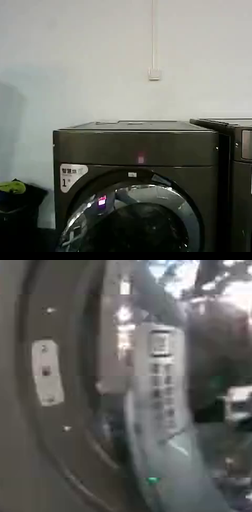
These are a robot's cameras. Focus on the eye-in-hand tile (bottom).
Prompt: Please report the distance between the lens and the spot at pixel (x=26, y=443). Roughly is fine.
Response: 0.52m.

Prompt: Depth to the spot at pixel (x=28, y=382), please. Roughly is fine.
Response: 0.51m.

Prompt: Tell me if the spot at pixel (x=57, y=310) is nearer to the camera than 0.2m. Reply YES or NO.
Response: NO.

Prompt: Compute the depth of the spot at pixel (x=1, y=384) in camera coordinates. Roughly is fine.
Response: 0.50m.

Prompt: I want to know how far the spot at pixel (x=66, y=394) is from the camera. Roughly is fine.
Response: 0.53m.

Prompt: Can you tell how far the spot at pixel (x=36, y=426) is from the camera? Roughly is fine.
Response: 0.52m.

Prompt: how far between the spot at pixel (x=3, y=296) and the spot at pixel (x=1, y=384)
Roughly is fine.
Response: 0.10m.

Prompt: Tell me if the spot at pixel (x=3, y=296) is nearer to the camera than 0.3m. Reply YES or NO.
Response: NO.

